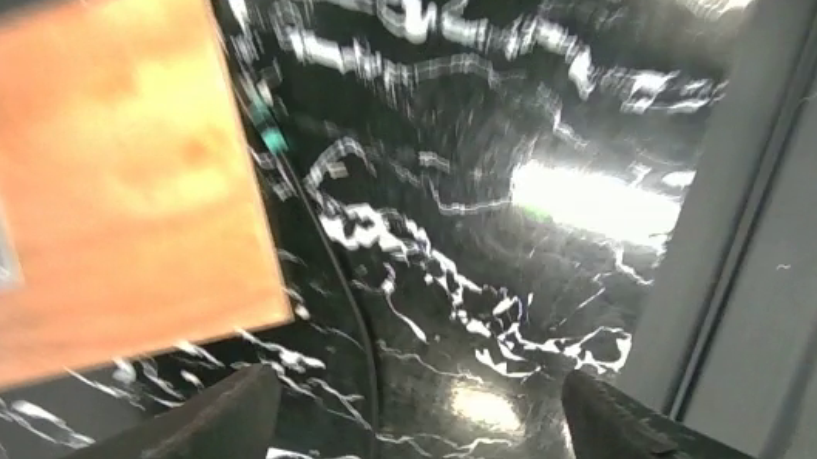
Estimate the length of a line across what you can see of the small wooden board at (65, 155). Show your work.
Actual size ≈ 22.4 cm
Edge pixels: (32, 10), (112, 358)
Apparent size = √((112 - 32)² + (358 - 10)²) = 357 px
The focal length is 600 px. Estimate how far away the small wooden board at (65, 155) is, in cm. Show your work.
Distance from the camera = focal length · actual size / apparent size = 600 · 22.4 / 357 = 37.6 cm
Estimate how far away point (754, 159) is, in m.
0.338
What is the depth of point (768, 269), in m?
0.339
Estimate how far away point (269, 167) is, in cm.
37.3
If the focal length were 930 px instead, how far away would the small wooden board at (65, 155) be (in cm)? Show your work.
Distance from the camera = focal length · actual size / apparent size = 930 · 22.4 / 357 = 58.4 cm
